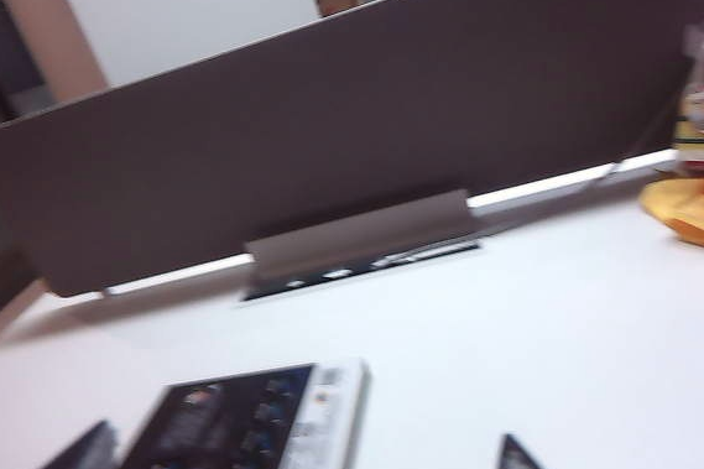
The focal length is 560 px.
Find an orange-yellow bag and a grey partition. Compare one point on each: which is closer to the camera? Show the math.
Orange-yellow bag: at (702, 204), depth ≈ 67.0 cm
Grey partition: at (326, 136), depth ≈ 84.6 cm
Compare the depths: 67.0 < 84.6
Closer to the camera: orange-yellow bag
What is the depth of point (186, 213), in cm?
93.2
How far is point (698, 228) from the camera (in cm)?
63.2
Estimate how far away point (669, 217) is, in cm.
67.2
